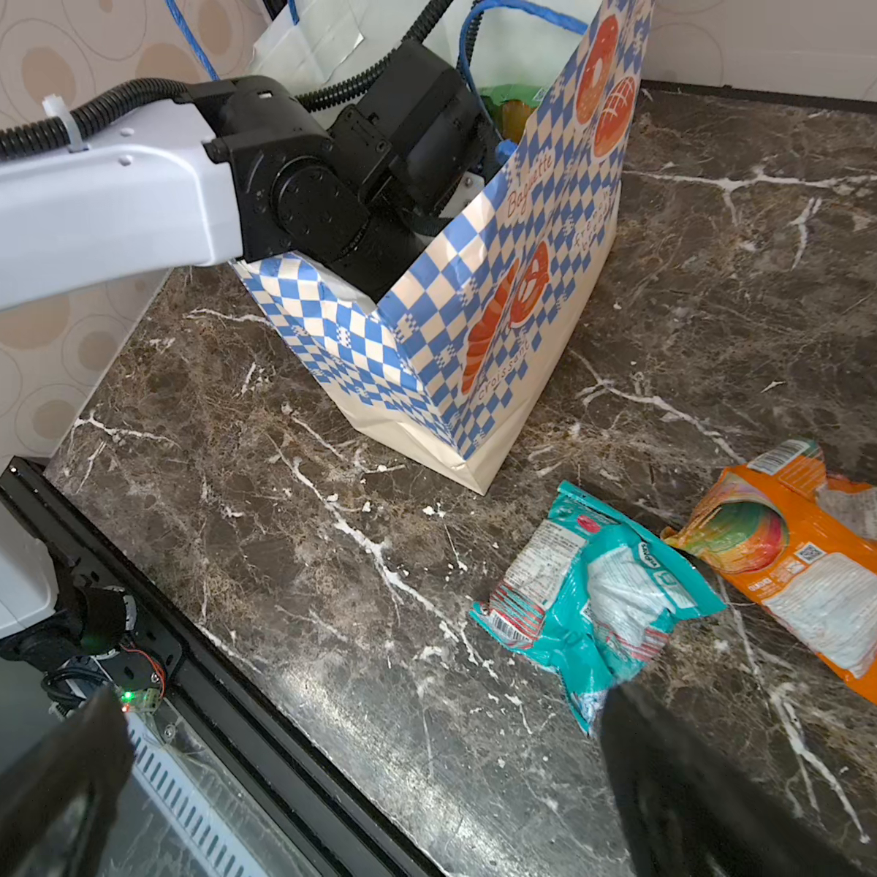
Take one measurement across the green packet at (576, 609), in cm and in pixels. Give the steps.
Actual span ≈ 12.7 cm
Opposite edges: (528, 657), (653, 535)
Span in the image = √((653 - 528)² + (657 - 535)²) = 175 px
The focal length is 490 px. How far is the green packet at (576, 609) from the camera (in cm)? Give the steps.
Depth = focal length · actual span / span in the image = 490 · 12.7 / 175 = 35.6 cm
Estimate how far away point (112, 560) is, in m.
0.572
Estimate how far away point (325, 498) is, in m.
0.505
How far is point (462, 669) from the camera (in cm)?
41.0
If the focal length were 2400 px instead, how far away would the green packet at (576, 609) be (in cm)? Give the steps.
Depth = focal length · actual span / span in the image = 2400 · 12.7 / 175 = 174.2 cm
